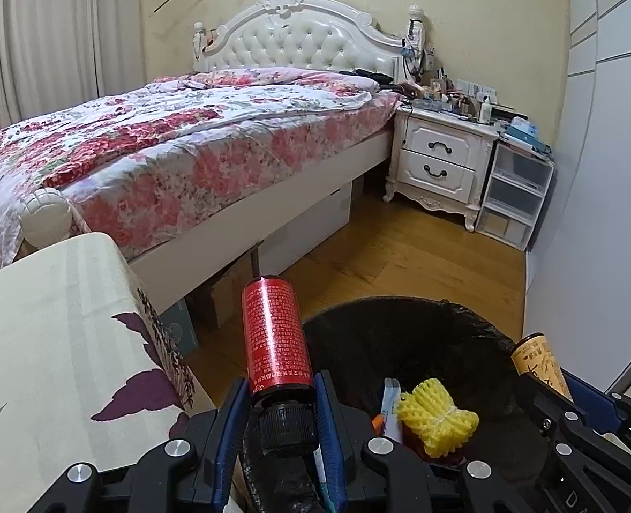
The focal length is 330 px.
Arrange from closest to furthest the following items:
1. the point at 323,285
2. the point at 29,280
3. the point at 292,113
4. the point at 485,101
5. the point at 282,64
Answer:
the point at 29,280 < the point at 292,113 < the point at 323,285 < the point at 485,101 < the point at 282,64

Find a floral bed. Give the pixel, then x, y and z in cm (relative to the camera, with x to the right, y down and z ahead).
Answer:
(180,153), at (-27.5, -22.5, 63.1)

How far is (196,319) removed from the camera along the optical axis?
0.994 metres

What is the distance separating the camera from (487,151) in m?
1.428

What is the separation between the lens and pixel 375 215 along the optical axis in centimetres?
171.0

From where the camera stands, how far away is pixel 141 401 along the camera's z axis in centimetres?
14.5

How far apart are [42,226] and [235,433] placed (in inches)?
19.65

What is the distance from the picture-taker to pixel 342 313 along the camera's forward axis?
1.003 feet

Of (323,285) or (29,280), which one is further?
(323,285)

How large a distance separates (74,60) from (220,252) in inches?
103.78

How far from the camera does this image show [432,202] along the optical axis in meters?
1.721

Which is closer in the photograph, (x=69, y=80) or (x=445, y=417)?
(x=445, y=417)

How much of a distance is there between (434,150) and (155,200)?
1413mm

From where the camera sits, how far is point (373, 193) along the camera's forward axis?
6.329 feet

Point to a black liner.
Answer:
(411, 319)

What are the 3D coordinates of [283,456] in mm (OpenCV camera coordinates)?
(-10, 70, 100)

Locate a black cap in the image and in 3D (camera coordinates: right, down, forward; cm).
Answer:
[288,429], at (-0.8, 5.6, 9.6)

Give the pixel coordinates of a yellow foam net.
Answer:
(437, 417)

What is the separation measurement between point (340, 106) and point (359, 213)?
661 mm

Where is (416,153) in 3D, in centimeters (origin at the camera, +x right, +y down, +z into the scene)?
(53.6, -55.3, 162.7)

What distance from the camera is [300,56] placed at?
2.001 m
